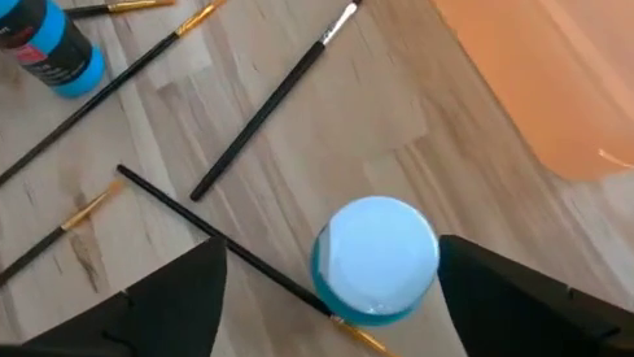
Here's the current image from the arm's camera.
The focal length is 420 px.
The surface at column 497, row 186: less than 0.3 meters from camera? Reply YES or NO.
YES
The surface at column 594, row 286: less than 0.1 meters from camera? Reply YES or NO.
NO
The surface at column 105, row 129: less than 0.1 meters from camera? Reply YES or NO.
NO
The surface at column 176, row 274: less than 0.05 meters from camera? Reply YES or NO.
NO
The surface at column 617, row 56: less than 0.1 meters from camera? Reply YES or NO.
NO
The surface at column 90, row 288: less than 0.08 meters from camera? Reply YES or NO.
NO
